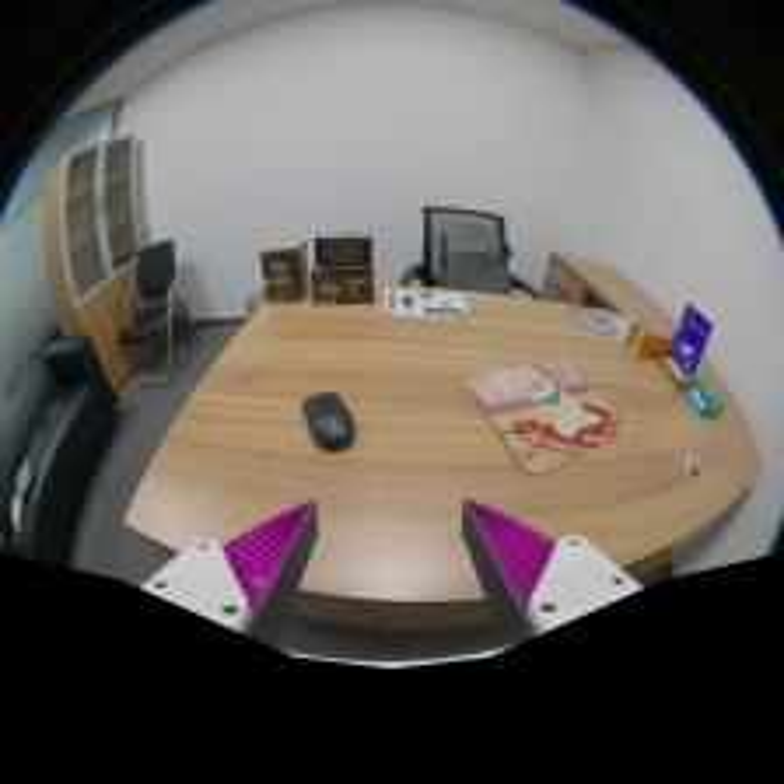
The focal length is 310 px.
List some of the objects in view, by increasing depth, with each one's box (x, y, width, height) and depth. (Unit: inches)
- black computer mouse: [301, 392, 56, 60]; 15.7 in
- colorful mouse pad: [466, 360, 154, 112]; 17.6 in
- brown cardboard box: [259, 242, 49, 62]; 25.9 in
- brown cardboard box: [312, 266, 62, 38]; 26.7 in
- white printed paper: [385, 287, 84, 28]; 28.6 in
- black mesh office chair: [399, 206, 143, 92]; 49.4 in
- black mesh office chair: [119, 242, 81, 146]; 69.2 in

